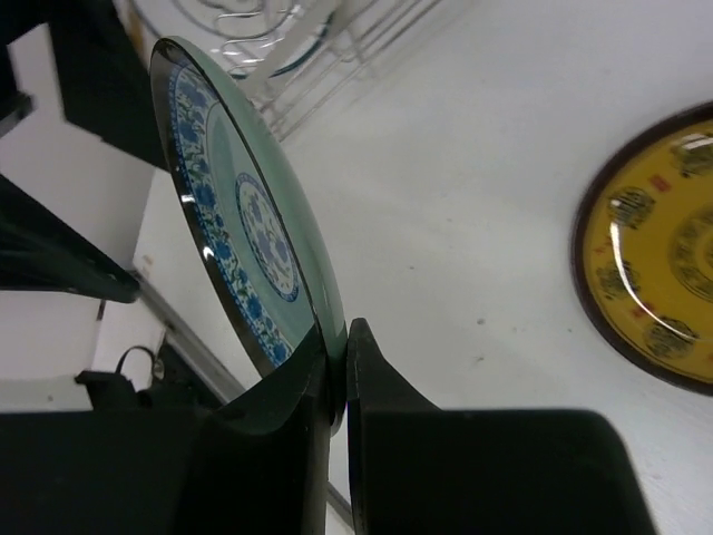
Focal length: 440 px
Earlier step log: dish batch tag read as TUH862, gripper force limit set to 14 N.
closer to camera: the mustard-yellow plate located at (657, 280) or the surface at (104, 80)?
the surface at (104, 80)
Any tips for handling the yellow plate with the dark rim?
Grip it gently by the rim and set it down softly, since it could chip or slip.
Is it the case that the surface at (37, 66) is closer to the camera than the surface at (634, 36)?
nope
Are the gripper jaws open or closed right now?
Closed on an object
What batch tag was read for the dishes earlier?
The dish batch tag was TUH862.
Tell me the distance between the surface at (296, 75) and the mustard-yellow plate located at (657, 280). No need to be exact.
36 cm
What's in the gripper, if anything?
A pale green plate with blue floral patterns
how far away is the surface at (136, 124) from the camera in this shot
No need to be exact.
21 cm
